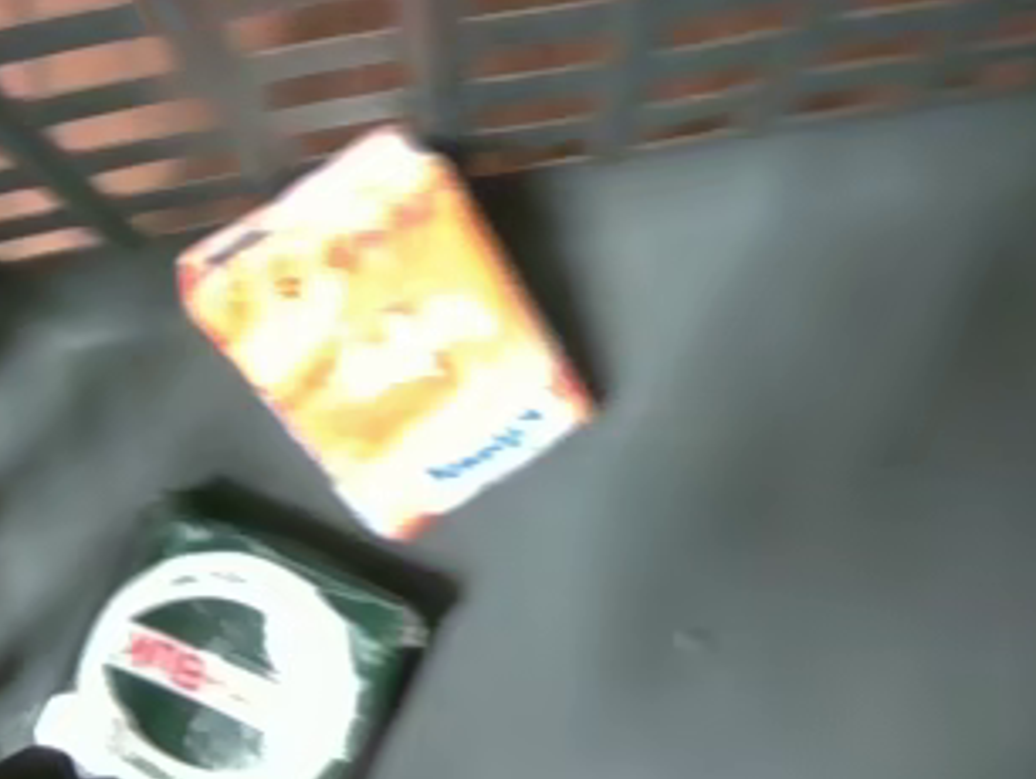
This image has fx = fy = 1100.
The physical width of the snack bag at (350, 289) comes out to 2.1 inches.
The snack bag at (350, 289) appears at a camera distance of 8.4 inches.
